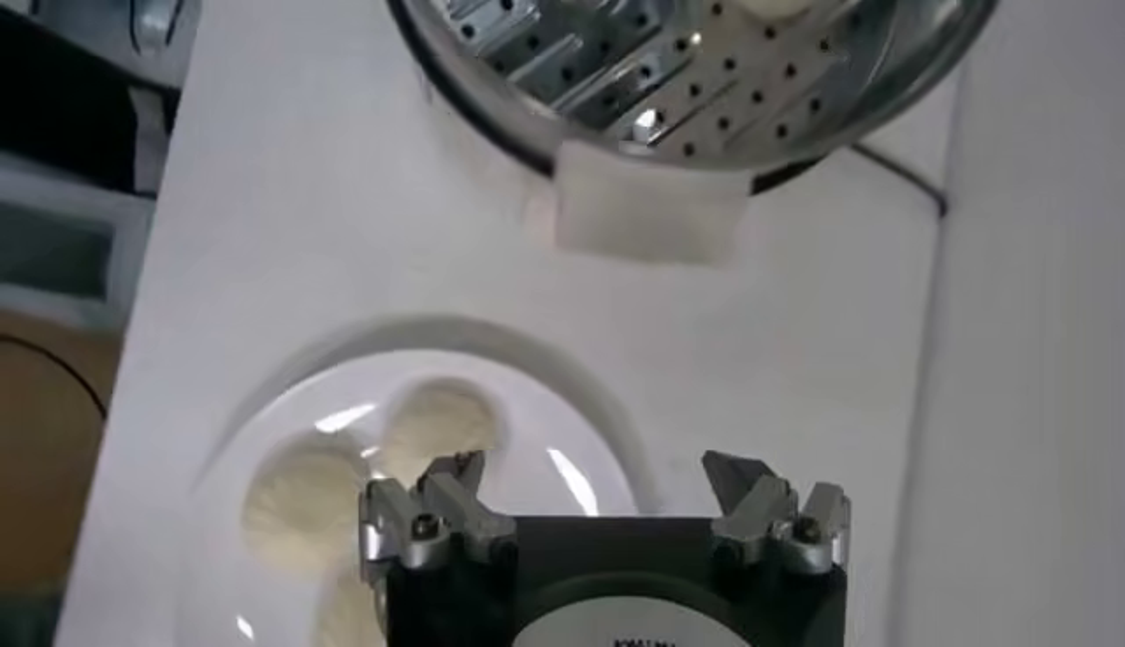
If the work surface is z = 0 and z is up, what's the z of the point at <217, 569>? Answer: 2.1 cm
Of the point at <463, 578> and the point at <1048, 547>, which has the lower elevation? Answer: the point at <1048, 547>
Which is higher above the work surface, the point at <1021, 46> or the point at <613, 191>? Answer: the point at <613, 191>
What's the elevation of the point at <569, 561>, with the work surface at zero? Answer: 30.7 cm
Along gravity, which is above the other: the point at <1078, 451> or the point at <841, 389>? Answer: the point at <1078, 451>
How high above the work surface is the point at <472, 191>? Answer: 0.0 cm
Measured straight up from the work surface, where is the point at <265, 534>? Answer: 5.3 cm
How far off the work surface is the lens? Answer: 43.0 cm
